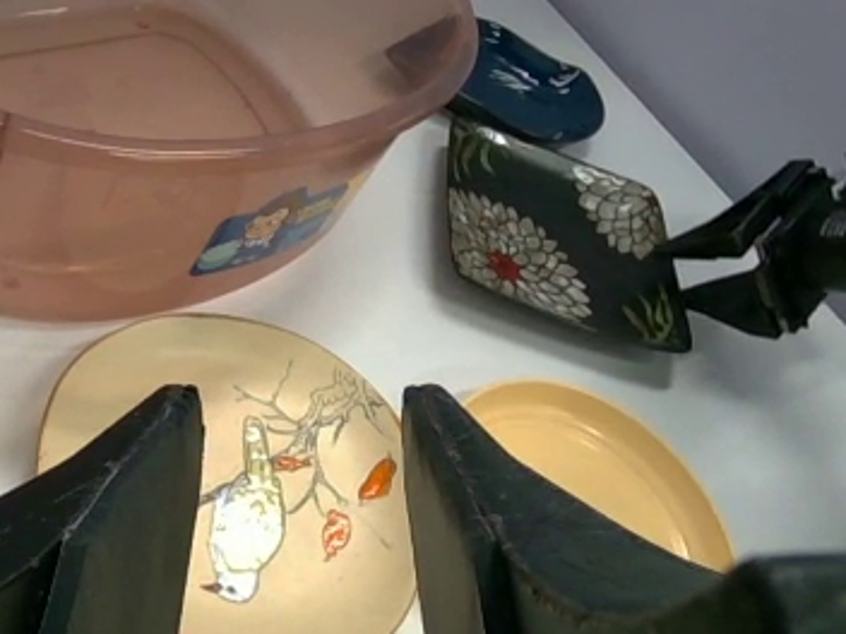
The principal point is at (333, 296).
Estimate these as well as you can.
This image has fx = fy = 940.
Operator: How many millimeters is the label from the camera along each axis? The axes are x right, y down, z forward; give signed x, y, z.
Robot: (-25, -40, 511)
